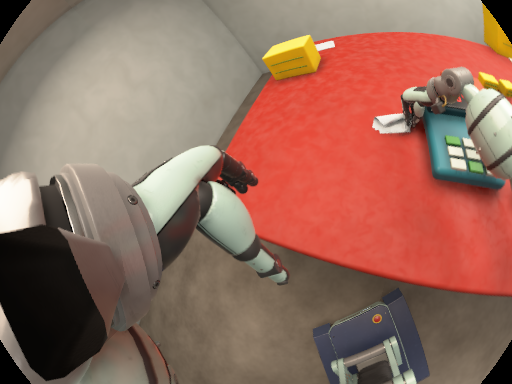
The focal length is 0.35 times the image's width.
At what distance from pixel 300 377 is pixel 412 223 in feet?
3.876

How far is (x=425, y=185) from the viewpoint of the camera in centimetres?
27.7

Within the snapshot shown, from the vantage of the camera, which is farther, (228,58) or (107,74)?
(228,58)

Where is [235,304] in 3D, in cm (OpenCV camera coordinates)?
(-15.8, 86.7, 117.9)

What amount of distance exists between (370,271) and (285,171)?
36.0cm

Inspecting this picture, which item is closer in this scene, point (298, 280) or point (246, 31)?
point (298, 280)

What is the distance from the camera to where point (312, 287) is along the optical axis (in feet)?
3.171

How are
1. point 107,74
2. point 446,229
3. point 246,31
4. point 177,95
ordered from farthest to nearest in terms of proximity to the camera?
point 246,31 > point 177,95 > point 107,74 > point 446,229

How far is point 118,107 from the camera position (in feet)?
4.374

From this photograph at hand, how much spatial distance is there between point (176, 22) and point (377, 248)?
3.004m

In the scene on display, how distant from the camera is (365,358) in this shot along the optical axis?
346 millimetres

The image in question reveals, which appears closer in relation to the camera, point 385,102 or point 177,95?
point 385,102

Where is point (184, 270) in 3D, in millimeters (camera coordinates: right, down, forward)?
(-750, 824, 1642)

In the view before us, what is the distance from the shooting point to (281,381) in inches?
27.26

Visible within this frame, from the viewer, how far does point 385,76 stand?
0.459 meters

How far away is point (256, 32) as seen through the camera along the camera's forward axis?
80.26 inches

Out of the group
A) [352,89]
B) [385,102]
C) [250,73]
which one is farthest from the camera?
[250,73]

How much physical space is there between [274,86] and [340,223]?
0.783m

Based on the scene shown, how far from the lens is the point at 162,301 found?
1614 millimetres

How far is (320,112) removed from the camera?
0.559 metres

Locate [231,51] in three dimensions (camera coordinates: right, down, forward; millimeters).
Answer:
(-401, -2301, 2264)

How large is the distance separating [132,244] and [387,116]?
58.0 cm

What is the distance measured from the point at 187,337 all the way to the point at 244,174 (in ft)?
6.157
